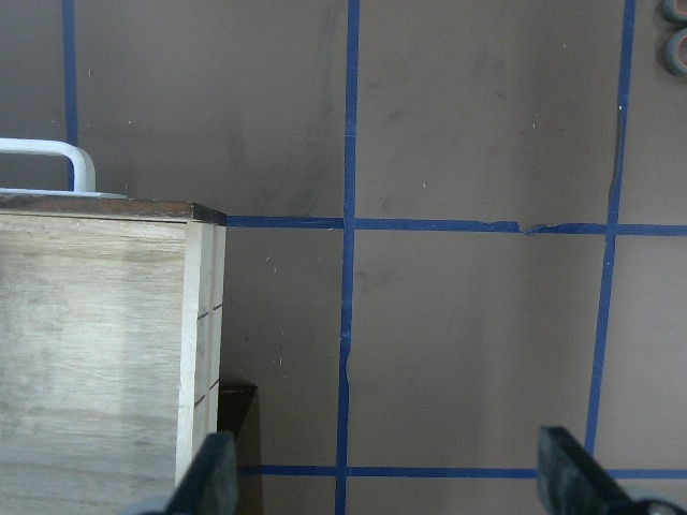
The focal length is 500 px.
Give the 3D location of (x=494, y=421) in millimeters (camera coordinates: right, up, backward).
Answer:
(142, -154, -474)

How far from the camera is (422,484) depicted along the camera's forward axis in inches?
18.99

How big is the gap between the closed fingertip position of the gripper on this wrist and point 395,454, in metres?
0.34

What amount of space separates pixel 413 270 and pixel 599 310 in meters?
0.18

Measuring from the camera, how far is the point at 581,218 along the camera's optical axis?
0.45 m

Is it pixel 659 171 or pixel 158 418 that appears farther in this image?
pixel 659 171

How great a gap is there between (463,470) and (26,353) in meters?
0.39

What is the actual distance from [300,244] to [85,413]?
21.2 centimetres

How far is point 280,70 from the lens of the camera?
1.400 ft

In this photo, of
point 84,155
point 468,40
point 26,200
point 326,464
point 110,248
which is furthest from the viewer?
point 326,464

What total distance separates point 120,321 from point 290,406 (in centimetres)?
19.2

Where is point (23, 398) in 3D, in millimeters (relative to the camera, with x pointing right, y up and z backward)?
(-219, -95, -337)

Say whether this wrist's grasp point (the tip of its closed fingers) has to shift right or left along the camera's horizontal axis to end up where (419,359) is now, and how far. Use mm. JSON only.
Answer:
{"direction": "right", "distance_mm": 57}

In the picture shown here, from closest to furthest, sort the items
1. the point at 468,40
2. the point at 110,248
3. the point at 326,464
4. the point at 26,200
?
1. the point at 26,200
2. the point at 110,248
3. the point at 468,40
4. the point at 326,464

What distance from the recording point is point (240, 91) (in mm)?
429

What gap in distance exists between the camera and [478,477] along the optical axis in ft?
1.58

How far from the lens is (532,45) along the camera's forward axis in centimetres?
42.7

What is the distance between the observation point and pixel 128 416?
0.34m

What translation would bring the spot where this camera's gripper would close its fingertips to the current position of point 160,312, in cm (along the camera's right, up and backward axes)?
(-13.7, 2.2, -17.6)

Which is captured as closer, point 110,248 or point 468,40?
point 110,248

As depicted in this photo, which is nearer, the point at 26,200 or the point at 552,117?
the point at 26,200

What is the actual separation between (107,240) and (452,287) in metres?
0.29

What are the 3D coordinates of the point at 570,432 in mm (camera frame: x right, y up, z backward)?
(217, -167, -478)

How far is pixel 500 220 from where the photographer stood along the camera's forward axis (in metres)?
0.45

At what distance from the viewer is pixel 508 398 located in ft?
1.55

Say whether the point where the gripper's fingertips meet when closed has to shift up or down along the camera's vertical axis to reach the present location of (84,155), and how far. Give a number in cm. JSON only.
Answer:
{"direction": "up", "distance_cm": 12.1}

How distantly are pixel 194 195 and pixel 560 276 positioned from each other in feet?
1.11
